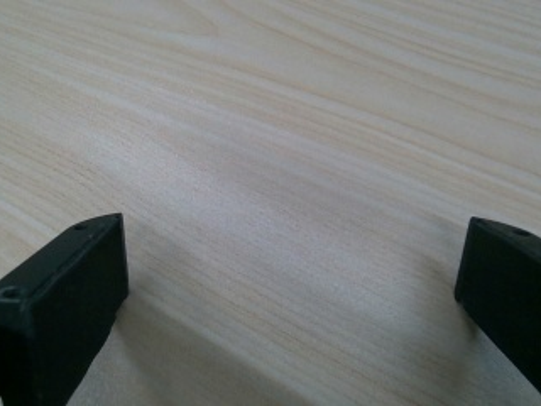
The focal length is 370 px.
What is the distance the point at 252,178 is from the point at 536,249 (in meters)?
0.074

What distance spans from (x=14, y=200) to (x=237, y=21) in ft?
0.354

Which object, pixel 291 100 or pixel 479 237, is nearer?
pixel 479 237

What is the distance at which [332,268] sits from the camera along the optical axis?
104 mm

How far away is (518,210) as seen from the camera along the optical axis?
0.115 metres

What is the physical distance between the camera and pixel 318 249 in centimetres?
10.7

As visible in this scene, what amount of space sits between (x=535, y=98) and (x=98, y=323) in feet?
0.519

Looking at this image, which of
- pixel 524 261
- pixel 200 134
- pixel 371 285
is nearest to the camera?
pixel 524 261

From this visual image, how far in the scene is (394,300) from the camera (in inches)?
3.97

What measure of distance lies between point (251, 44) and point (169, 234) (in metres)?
0.084

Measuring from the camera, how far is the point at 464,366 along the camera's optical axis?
0.094 meters

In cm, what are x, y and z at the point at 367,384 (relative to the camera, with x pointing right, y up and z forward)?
(2.4, -4.5, 9.1)

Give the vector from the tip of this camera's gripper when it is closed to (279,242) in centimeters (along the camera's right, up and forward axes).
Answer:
(-0.1, -0.5, -0.6)

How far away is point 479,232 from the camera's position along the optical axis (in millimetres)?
81

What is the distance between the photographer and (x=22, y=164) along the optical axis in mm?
116

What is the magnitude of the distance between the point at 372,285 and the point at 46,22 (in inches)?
6.39

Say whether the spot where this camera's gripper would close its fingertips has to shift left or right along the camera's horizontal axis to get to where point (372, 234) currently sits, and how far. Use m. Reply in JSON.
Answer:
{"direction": "right", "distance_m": 0.026}

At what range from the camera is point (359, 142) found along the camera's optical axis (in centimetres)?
12.5

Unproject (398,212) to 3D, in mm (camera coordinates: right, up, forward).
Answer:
(39, -3, 113)

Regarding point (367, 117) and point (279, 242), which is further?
point (367, 117)

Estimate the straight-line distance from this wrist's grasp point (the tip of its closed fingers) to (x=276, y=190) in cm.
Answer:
1.1

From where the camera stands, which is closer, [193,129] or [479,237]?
[479,237]

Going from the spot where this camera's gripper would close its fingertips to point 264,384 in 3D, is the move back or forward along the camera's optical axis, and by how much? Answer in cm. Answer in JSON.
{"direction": "back", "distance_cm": 2.3}

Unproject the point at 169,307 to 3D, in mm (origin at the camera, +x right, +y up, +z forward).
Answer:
(-27, -28, 98)

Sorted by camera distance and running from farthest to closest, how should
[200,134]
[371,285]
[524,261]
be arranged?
[200,134] > [371,285] > [524,261]

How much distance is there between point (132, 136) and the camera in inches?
4.83

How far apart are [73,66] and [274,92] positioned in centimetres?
7.8
